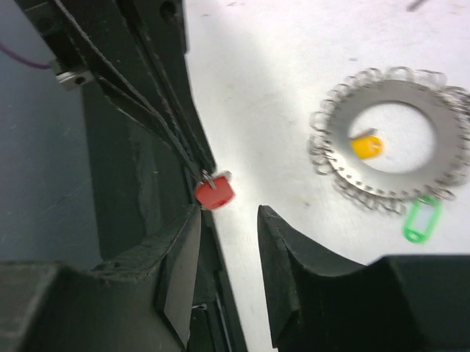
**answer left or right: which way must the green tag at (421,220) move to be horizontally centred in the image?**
left

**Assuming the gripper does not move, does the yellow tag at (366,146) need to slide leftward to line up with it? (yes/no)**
yes

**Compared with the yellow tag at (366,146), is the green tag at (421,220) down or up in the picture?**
down

